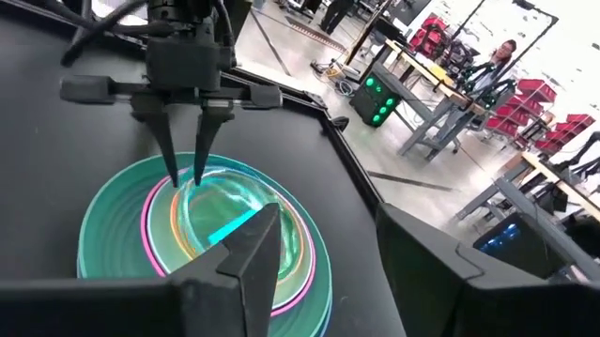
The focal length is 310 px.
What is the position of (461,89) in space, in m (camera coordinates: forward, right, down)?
(3.192, 1.718, -0.839)

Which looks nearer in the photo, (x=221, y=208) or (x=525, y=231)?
(x=221, y=208)

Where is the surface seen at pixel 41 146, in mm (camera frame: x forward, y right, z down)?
(319, -275, -23)

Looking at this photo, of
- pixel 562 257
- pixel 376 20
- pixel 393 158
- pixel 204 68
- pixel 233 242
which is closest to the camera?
pixel 233 242

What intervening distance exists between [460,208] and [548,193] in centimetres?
73.5

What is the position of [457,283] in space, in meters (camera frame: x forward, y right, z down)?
(0.061, 0.032, 0.023)

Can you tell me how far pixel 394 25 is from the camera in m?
3.560

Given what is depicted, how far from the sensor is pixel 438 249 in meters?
0.069

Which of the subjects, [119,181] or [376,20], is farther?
[376,20]

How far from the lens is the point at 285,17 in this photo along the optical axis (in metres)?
4.966

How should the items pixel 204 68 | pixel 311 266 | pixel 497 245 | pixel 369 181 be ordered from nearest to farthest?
1. pixel 204 68
2. pixel 311 266
3. pixel 369 181
4. pixel 497 245

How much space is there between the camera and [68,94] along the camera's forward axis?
0.233 m

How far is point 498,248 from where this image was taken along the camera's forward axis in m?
2.381

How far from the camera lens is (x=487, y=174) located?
4495 millimetres

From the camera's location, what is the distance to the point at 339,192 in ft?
1.792

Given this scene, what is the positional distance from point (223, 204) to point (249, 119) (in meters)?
0.256

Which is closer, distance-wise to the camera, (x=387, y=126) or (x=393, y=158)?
(x=393, y=158)

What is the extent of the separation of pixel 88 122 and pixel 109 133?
28 millimetres

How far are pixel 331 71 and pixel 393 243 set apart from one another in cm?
398.6

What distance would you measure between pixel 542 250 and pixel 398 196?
1045 millimetres

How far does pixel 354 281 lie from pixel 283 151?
25.3cm

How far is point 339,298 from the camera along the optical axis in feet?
1.232

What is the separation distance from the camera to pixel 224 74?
630 mm
